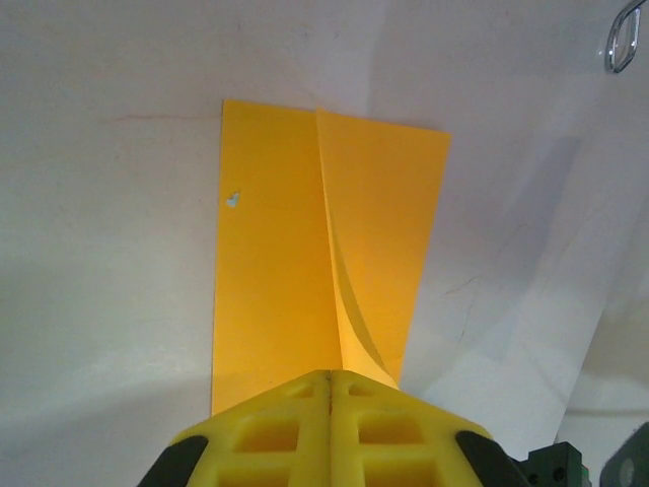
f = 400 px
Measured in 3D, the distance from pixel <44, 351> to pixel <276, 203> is 6.5 cm.
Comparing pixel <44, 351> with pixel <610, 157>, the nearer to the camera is pixel <44, 351>.
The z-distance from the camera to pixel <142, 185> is 8.9 cm.
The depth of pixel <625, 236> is 51.1 cm.
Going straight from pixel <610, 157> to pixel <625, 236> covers 21.3 cm.
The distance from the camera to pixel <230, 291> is 11.3 cm.
